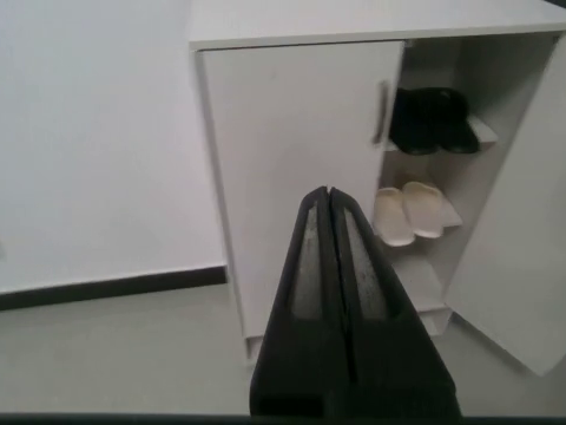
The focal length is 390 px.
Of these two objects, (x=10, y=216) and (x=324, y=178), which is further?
(x=10, y=216)

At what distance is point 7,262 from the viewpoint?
3.163 ft

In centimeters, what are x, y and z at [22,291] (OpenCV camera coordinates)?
(-67.3, 20.4, 102.6)

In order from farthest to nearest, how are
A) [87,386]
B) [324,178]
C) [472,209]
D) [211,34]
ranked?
[87,386]
[472,209]
[324,178]
[211,34]

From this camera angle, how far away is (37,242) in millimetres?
935

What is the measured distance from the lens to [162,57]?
2.295ft

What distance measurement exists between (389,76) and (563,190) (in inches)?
13.52

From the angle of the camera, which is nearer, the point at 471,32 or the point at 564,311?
the point at 471,32

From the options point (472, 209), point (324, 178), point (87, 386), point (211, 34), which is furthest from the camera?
point (87, 386)

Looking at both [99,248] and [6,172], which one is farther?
[99,248]

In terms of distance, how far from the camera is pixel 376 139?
0.54 metres

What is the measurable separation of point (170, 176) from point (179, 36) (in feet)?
0.99

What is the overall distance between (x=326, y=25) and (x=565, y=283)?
57.7 cm

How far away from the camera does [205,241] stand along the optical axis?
101.5cm

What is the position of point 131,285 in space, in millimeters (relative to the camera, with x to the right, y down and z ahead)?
(-410, 197, 1067)

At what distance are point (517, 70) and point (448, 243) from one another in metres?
0.40

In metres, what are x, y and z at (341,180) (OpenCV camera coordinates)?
(0.088, -0.049, 0.586)

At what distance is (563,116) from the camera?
0.54 m

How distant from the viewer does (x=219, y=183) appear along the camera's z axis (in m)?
0.54

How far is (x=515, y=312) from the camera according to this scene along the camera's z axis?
29.36 inches

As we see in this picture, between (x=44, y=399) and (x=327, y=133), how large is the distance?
35.20 inches

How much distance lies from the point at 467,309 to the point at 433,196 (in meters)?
0.27

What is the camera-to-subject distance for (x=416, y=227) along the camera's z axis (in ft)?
2.55
